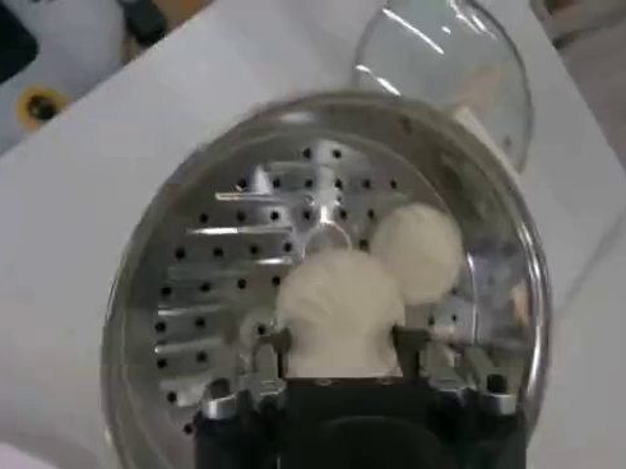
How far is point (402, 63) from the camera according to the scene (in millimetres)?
526

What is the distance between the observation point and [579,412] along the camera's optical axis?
475mm

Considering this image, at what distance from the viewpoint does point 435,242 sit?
0.975ft

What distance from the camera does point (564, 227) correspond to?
615 mm

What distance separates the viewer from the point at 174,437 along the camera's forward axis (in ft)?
0.867

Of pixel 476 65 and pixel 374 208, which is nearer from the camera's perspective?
pixel 374 208

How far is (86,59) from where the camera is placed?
0.824 meters

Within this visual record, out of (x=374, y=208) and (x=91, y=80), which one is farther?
(x=91, y=80)

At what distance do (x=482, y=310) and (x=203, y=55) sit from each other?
14.59 inches

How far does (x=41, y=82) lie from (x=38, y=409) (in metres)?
0.676

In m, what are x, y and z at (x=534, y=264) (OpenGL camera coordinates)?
(0.161, -0.022, -0.295)

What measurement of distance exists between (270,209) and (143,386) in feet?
0.462

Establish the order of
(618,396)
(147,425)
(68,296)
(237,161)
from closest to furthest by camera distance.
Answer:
1. (147,425)
2. (237,161)
3. (68,296)
4. (618,396)

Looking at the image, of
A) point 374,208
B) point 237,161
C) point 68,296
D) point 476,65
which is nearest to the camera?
point 237,161

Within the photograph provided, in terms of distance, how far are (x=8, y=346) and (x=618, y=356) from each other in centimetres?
65.7

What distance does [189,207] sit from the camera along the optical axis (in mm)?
274

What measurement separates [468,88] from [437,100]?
0.060 m

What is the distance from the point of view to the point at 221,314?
0.924ft

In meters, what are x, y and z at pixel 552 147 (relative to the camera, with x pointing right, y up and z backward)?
(0.361, 0.131, -0.613)

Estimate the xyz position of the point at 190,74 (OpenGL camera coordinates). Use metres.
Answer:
(-0.126, 0.165, -0.433)

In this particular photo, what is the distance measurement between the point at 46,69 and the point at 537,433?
3.306ft

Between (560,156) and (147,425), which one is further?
(560,156)

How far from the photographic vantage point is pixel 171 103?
0.424 meters
